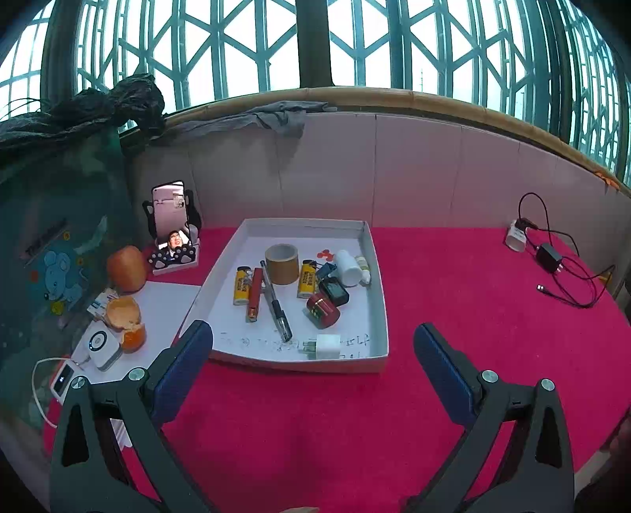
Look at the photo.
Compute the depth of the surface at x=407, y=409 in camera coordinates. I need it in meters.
0.218 meters.
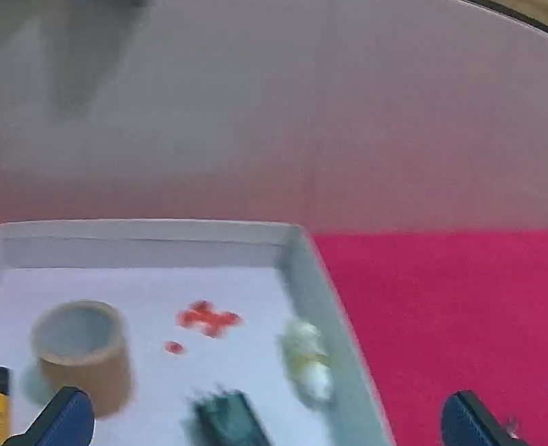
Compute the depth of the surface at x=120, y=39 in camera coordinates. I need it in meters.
0.285 meters.
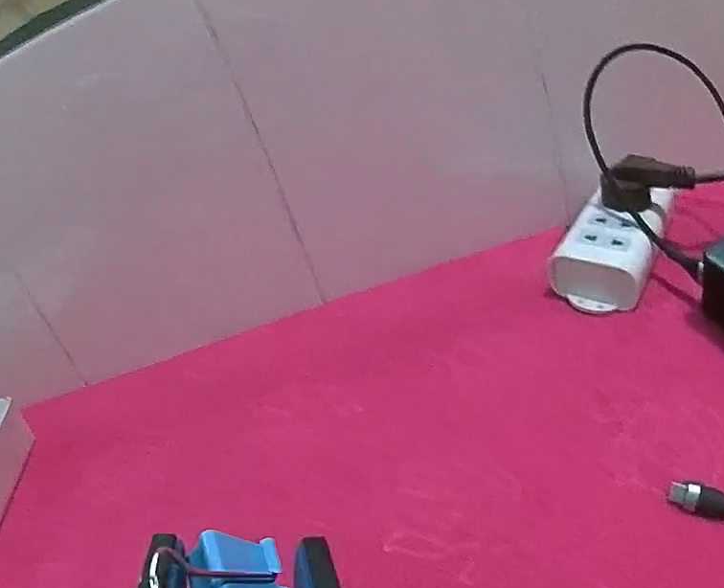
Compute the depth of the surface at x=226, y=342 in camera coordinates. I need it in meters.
0.411 meters.
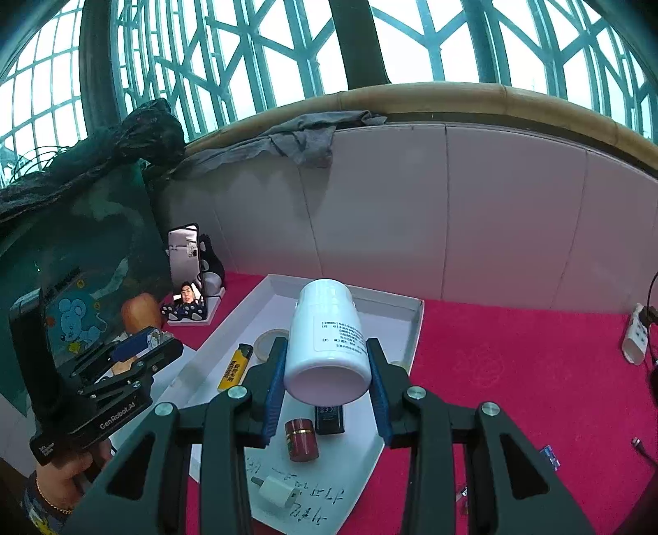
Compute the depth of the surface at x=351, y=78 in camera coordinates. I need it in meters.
0.328 meters.
